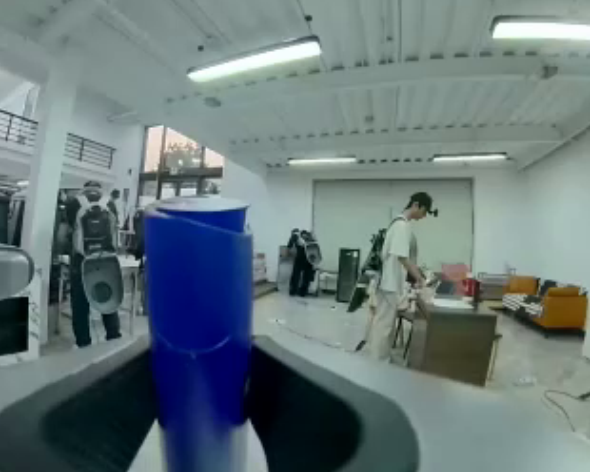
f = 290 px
How far into the scene is pixel (x=113, y=61), counting from the camera, in m? A rough figure will do.
2.3m

Okay, how far behind pixel (x=322, y=103) does pixel (x=417, y=170) sit, in m? A rough figure will do.
2.1m

Next, the distance between pixel (x=322, y=103) and pixel (x=417, y=170). Give it in m. A rough figure will do.
3.0m

camera to pixel (x=227, y=27) distance pls
Give it in m. A rough figure will do.
2.1m

the depth at pixel (x=314, y=117), in m? A rough figure will do.
4.2m

How far does the camera sit from pixel (x=189, y=14), in m? A rough figure will do.
1.9m

How far is pixel (x=67, y=21) from me, looking through this camera, in m? A rough figure will do.
1.4m

